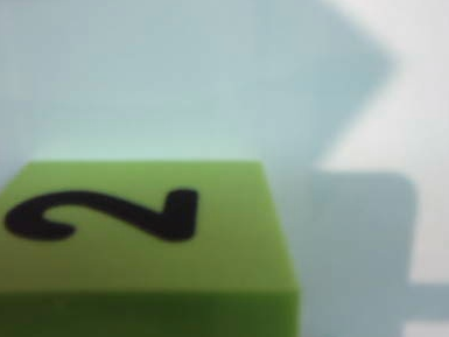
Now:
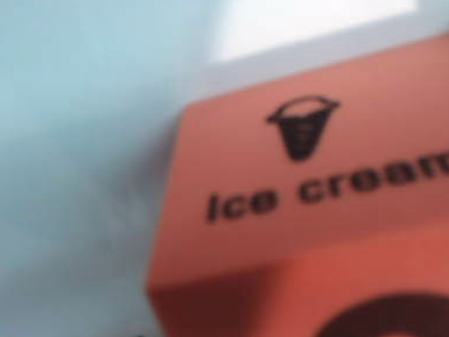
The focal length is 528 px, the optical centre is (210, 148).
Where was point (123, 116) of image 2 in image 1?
out of view
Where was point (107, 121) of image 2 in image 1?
out of view
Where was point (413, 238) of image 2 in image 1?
out of view
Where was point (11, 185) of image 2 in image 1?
out of view
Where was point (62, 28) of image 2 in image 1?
out of view
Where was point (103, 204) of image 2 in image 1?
out of view
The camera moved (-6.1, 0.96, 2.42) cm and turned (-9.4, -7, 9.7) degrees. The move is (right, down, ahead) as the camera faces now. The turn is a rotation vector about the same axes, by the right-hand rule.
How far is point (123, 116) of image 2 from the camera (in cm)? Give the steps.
Same point in image 1: out of view, so can't triangulate
Depth by eye: about 10.2 cm
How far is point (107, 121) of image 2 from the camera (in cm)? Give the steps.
Same point in image 1: out of view, so can't triangulate
Depth by eye: about 10.3 cm
